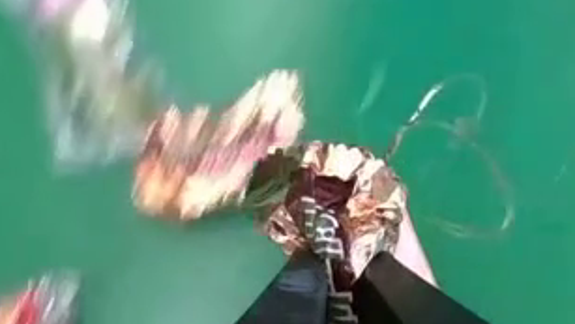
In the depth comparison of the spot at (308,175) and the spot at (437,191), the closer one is the spot at (308,175).
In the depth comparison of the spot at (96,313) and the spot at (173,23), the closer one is the spot at (96,313).
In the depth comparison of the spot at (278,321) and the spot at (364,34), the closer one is the spot at (278,321).
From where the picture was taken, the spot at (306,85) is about 18.6 centimetres away.
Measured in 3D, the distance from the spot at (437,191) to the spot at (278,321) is 10.9 centimetres.
